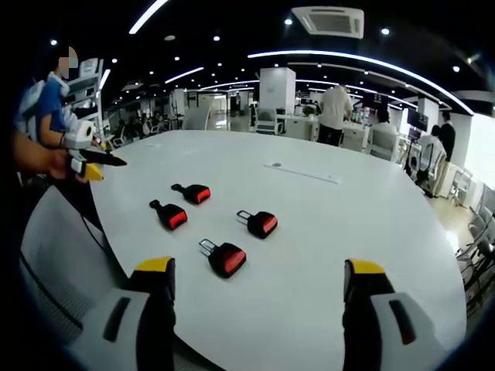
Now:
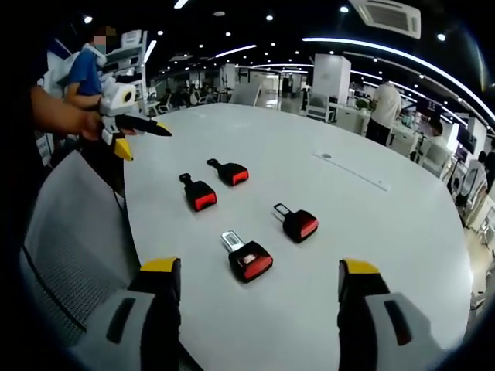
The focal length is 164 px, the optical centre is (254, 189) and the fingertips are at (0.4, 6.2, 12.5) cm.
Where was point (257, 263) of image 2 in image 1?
[233, 259]
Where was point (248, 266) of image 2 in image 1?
[227, 263]
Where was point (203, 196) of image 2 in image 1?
[176, 215]
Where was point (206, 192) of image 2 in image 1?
[177, 212]
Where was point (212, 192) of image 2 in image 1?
[182, 211]
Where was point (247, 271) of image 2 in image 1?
[227, 267]
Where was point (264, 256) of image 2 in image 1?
[238, 253]
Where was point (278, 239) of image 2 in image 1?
[245, 238]
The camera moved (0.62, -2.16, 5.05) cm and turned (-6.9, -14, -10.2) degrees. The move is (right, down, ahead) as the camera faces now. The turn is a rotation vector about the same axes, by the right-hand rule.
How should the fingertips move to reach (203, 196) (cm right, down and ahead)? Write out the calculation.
Match in image 1: (176, 215)
Lens distortion: too large to triangulate
Depth by eye ~ 29.9 cm
Right of the camera ~ -9.6 cm
Down from the camera ~ 1.4 cm
From the fingertips = (right, down, depth) - fingertips = (-9.6, 1.4, 29.9) - (0.4, 6.2, 12.5) = (-10.0, -4.8, 17.4) cm
If I closed now, would that point be between the fingertips? no
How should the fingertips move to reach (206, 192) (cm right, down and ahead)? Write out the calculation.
Match in image 1: (177, 212)
Lens distortion: too large to triangulate
Depth by eye ~ 30.6 cm
Right of the camera ~ -9.2 cm
Down from the camera ~ 0.7 cm
From the fingertips = (right, down, depth) - fingertips = (-9.2, 0.7, 30.6) - (0.4, 6.2, 12.5) = (-9.6, -5.5, 18.1) cm
If I closed now, would that point be between the fingertips? no
